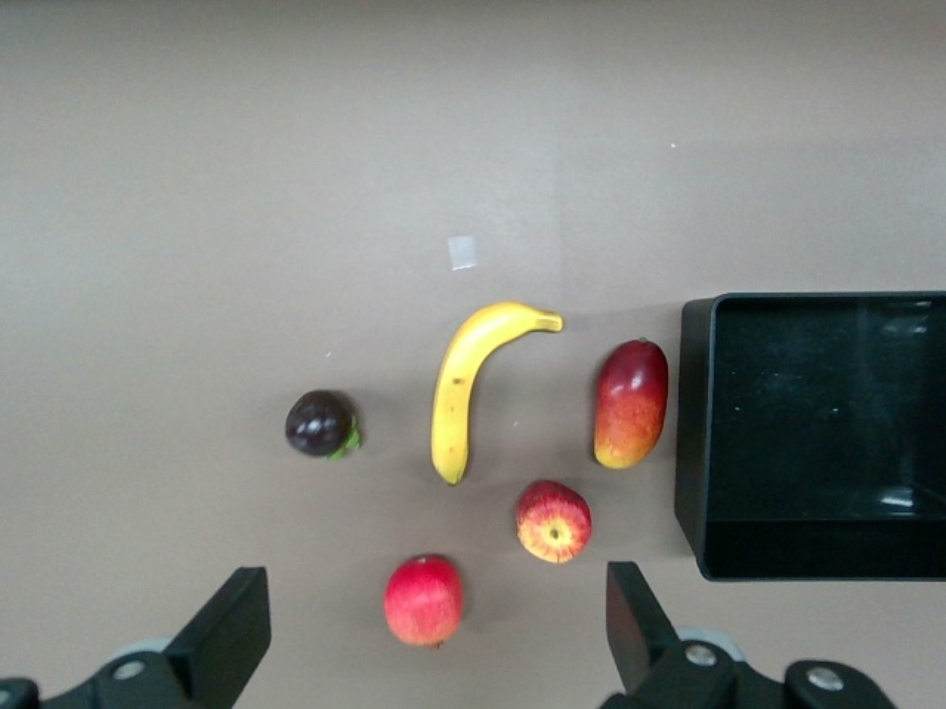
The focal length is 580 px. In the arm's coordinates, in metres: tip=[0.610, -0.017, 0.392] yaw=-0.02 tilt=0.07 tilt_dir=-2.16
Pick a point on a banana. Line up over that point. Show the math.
Banana: pixel (456, 384)
Where the gripper would land: (482, 365)
Gap right in the image ≈ -0.024 m
Gap up in the image ≈ -0.011 m
Image right, in the arm's axes = (cos(yaw), sin(yaw)) = (cos(-0.02), sin(-0.02)) = (1.000, -0.020)
Image up, in the arm's axes = (-sin(yaw), cos(yaw)) = (0.020, 1.000)
Move = gap right × image right + gap up × image up = -0.024 × (1.000, -0.020) + (-0.011) × (0.020, 1.000) = (-0.024, -0.011) m
Goal = tip + move = (0.610, -0.017) + (-0.024, -0.011) = (0.586, -0.028) m
Distance to move = √((-0.024)² + (-0.011)²) = 0.026 m
Lined up before moving (within 0.02 m)? 0.026 ≥ 0.02, so no
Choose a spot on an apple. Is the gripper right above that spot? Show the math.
Apple: pixel (556, 522)
Where the gripper would land: (482, 365)
Gap right in the image ≈ 0.066 m
Gap up in the image ≈ -0.133 m
Image right, in the arm's axes = (cos(yaw), sin(yaw)) = (cos(-0.02), sin(-0.02)) = (1.000, -0.020)
Image up, in the arm's axes = (-sin(yaw), cos(yaw)) = (0.020, 1.000)
Move = gap right × image right + gap up × image up = 0.066 × (1.000, -0.020) + (-0.133) × (0.020, 1.000) = (0.063, -0.134) m
Goal = tip + move = (0.610, -0.017) + (0.063, -0.134) = (0.673, -0.151) m
Distance to move = √(0.063² + (-0.134)²) = 0.148 m
Lined up (within 0.02 m)? 0.148 ≥ 0.02, so no
